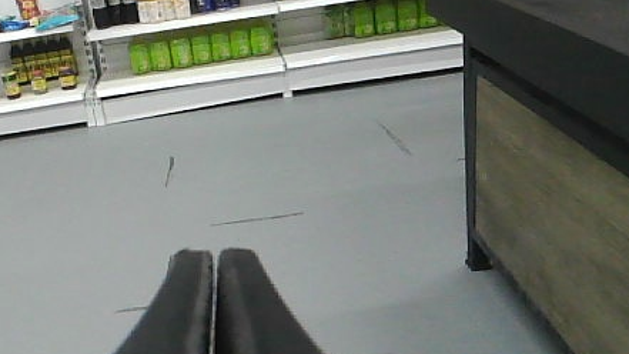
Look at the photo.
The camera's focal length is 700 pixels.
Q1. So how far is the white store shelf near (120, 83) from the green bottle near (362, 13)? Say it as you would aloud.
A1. One hundred twenty-one centimetres

